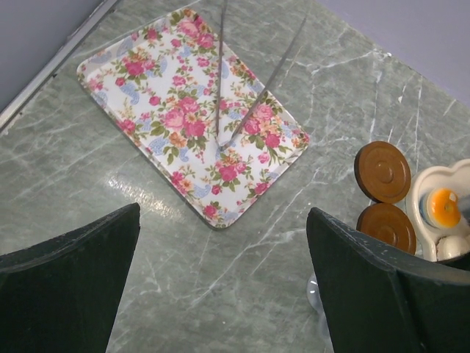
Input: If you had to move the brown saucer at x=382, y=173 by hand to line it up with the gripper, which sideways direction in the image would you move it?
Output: left
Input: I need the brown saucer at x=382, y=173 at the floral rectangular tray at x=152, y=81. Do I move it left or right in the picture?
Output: left
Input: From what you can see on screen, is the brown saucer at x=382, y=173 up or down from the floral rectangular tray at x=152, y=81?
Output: down
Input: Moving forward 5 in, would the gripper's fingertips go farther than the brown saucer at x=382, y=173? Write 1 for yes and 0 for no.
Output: 0
